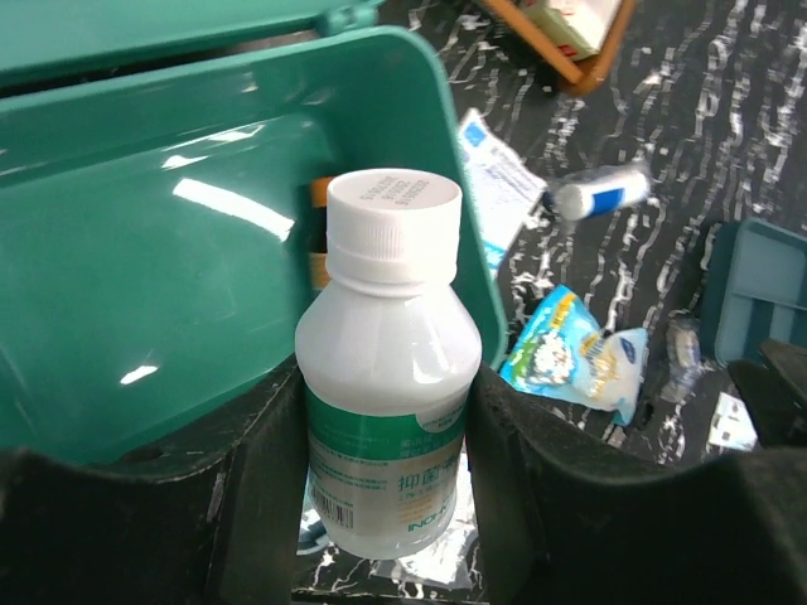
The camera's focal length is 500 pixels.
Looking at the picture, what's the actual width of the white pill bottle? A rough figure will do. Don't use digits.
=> four centimetres
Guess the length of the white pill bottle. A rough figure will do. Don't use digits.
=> ten centimetres
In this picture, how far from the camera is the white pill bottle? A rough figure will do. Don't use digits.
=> eleven centimetres
